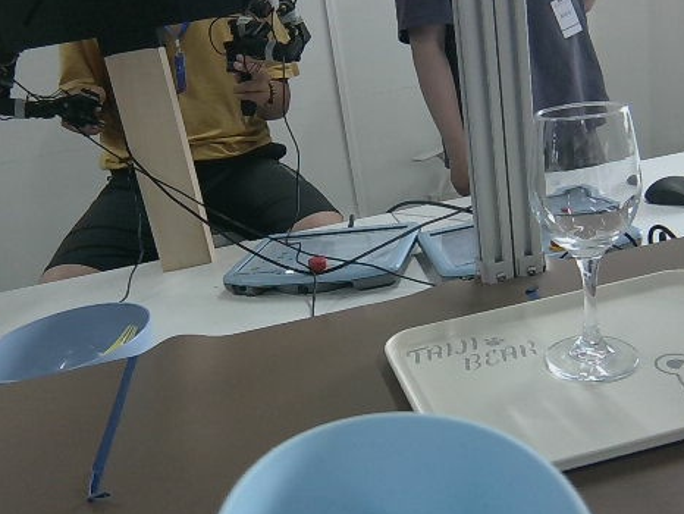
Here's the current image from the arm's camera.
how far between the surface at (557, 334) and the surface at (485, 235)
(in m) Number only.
0.158

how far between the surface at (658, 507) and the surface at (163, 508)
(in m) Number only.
0.287

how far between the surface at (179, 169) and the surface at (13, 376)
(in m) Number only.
0.388

